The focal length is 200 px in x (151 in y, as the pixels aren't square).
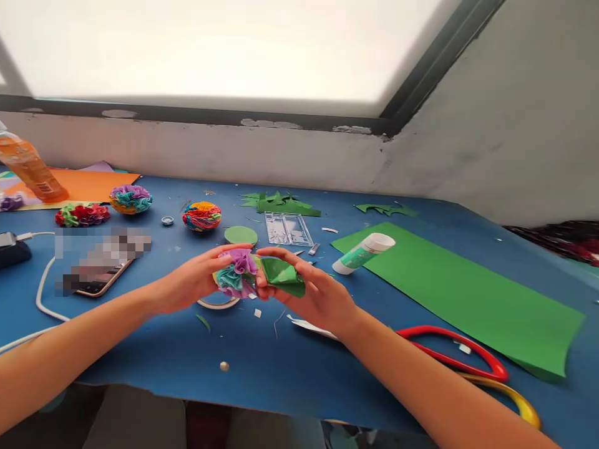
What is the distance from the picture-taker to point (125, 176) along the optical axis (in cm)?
45.0

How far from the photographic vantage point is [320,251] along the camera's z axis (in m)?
0.438

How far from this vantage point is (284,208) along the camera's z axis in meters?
0.518

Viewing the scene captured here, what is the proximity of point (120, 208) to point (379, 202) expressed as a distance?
0.686 m

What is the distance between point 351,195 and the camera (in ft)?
2.381

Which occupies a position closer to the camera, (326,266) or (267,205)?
(326,266)

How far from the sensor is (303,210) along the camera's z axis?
0.540 m

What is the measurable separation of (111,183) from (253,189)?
1.399 feet

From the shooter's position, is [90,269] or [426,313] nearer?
[90,269]

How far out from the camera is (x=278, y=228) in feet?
1.502

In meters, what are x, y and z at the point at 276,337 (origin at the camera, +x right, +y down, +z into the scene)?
(-0.029, 0.191, 0.267)

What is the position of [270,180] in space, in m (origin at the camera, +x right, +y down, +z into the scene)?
(-0.081, -0.178, 0.616)

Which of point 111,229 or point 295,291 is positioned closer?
point 295,291

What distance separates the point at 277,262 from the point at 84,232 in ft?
1.284

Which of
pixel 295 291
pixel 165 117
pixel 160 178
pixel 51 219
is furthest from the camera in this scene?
pixel 160 178

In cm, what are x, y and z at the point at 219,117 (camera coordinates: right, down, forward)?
(-18.9, -36.4, 46.7)

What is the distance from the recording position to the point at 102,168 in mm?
444

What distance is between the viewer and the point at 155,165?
1.620 ft

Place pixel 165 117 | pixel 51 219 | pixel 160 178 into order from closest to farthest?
pixel 51 219
pixel 165 117
pixel 160 178

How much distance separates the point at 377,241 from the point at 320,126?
418mm

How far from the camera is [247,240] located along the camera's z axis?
0.371 metres

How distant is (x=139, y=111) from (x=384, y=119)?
2.024 feet

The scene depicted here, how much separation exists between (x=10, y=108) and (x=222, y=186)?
656mm
